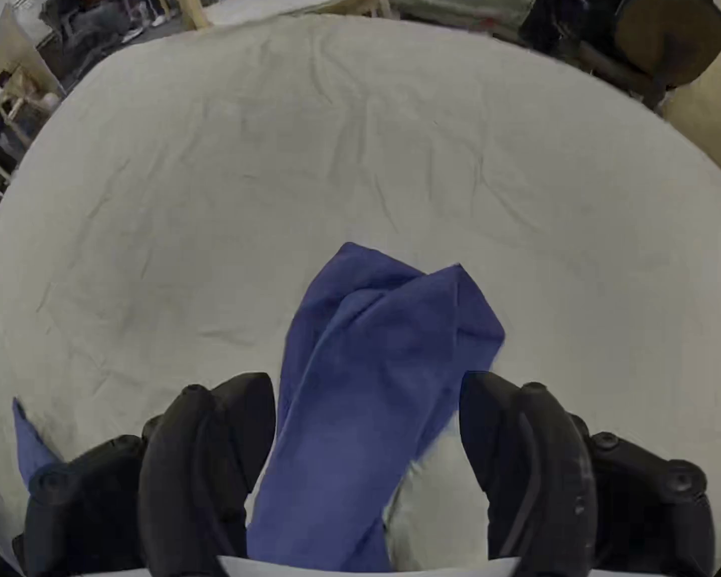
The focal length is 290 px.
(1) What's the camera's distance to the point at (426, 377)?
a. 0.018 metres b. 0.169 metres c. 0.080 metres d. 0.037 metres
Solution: b
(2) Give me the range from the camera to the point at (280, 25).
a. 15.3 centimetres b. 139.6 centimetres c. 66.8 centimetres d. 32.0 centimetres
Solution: d
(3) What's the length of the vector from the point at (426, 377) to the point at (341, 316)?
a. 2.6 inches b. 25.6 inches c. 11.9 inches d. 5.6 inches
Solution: a
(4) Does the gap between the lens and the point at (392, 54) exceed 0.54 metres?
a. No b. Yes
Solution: a
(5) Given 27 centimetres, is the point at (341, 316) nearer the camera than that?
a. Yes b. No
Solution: a
